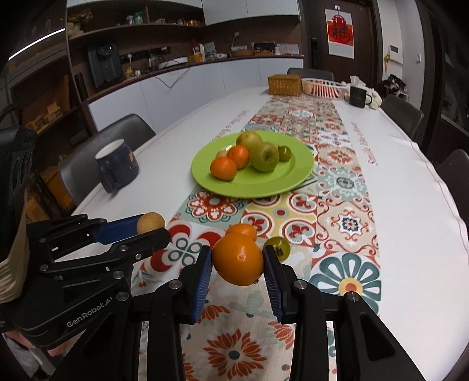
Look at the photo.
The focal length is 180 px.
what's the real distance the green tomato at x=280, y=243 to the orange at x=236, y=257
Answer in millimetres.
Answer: That's roughly 87 mm.
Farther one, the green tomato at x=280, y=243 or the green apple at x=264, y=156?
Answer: The green apple, by depth.
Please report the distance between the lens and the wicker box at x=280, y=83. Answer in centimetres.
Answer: Somewhere near 72.6 cm.
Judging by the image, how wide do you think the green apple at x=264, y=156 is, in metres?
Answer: My estimate is 0.048 m.
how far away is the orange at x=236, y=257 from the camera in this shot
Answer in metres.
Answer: Estimated at 0.105 m.
